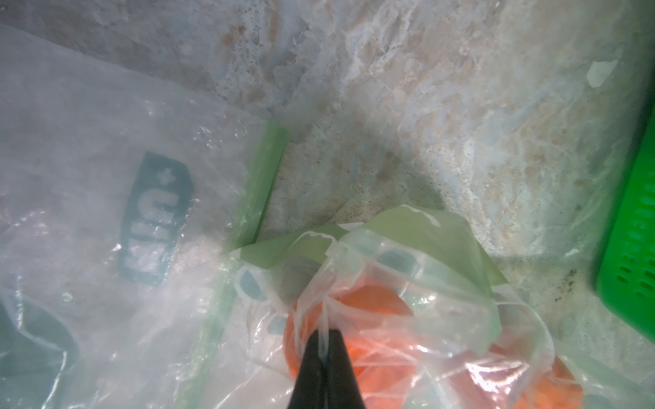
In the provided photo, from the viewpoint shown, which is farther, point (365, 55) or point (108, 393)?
point (108, 393)

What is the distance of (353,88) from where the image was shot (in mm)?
119

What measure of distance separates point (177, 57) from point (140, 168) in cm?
5.4

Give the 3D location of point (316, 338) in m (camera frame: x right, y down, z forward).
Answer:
(-0.003, 0.046, 0.087)

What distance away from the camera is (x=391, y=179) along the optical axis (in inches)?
5.32

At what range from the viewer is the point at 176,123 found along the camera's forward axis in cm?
11.2

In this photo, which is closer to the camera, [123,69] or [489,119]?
[123,69]

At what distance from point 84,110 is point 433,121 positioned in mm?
174

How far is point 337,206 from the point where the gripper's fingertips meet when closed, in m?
0.065

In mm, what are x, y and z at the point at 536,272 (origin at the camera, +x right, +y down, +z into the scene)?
(158, 44, 170)

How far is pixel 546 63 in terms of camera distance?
130 mm

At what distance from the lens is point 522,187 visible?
5.89 inches

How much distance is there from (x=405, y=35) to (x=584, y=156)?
14.2cm

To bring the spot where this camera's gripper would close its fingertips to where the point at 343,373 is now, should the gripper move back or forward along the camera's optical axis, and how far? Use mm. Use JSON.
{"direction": "back", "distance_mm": 25}

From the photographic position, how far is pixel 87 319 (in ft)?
0.430

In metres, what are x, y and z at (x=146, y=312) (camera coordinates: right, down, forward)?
(-0.104, 0.058, 0.135)

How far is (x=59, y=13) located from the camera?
0.315ft

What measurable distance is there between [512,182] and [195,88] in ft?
0.624

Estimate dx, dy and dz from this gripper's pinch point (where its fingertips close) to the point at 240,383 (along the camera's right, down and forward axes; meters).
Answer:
(-0.057, 0.062, 0.062)

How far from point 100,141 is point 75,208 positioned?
0.035 meters

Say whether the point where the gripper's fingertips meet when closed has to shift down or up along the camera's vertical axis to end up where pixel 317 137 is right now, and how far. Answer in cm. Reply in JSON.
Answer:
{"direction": "up", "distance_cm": 8.6}

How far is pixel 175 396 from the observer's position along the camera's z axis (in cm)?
15.3

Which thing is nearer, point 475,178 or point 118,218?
point 118,218

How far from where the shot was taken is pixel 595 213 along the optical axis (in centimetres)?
16.3

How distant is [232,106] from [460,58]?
4.83 inches
